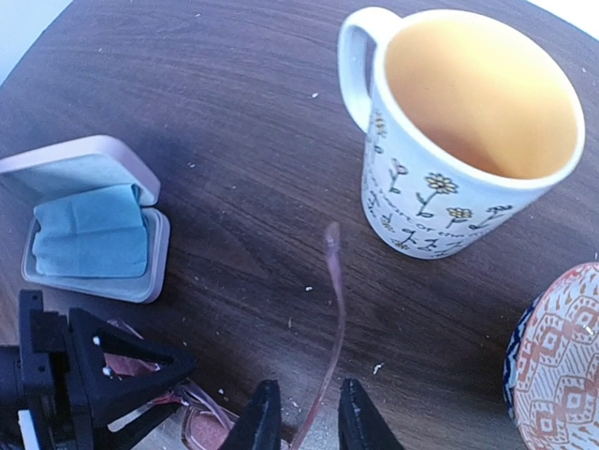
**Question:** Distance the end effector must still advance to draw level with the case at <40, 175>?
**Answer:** Approximately 12.1 centimetres.

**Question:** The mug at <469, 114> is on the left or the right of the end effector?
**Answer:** It's right for the mug at <469, 114>.

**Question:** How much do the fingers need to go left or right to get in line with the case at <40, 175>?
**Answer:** 20.5 centimetres to the left, more or less.

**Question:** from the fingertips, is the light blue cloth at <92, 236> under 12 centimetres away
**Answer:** no

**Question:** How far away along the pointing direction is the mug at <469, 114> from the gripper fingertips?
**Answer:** 10.0 centimetres in the pointing direction.

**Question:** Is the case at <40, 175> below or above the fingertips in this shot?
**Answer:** The case at <40, 175> appears above the fingertips in the shot.

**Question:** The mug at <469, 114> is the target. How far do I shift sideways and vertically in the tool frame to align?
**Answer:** It's 8.8 centimetres to the right and 8.0 centimetres up in the gripper's frame.

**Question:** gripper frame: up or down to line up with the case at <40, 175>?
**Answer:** Move the gripper up.

